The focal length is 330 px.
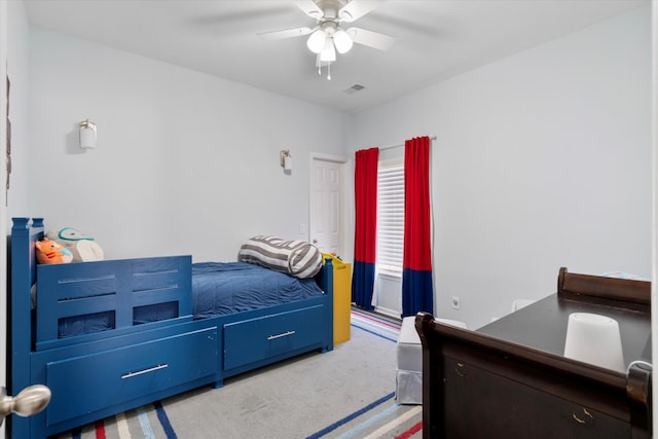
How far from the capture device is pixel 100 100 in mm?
2717

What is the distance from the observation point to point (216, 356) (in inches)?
87.7

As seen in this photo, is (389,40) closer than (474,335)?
No

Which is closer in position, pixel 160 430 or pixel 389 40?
pixel 160 430

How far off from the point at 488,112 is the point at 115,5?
3079 millimetres

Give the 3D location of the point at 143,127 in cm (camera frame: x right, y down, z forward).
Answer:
(-166, -82, 293)

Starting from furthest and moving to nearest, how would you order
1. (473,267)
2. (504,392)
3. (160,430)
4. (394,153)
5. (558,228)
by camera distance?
1. (394,153)
2. (473,267)
3. (558,228)
4. (160,430)
5. (504,392)

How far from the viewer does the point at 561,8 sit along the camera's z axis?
223 cm

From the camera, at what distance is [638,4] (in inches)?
86.0

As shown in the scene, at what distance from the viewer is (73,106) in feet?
8.54

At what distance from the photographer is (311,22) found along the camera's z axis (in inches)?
96.0

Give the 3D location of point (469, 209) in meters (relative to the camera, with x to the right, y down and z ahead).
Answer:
(1.37, -0.10, 3.19)

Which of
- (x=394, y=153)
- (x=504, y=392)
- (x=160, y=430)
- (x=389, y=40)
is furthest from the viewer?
(x=394, y=153)

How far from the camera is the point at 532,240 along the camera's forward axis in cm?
276

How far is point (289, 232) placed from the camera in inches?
154

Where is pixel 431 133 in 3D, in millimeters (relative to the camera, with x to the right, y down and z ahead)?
(1095, -925, 3504)

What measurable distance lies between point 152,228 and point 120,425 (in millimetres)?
1605

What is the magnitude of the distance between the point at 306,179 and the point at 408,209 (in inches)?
51.0

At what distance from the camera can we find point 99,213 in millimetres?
2705

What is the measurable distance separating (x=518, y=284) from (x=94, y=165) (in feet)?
12.2

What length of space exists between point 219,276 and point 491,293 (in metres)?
2.42

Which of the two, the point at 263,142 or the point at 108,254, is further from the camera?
the point at 263,142

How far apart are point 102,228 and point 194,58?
1689 millimetres
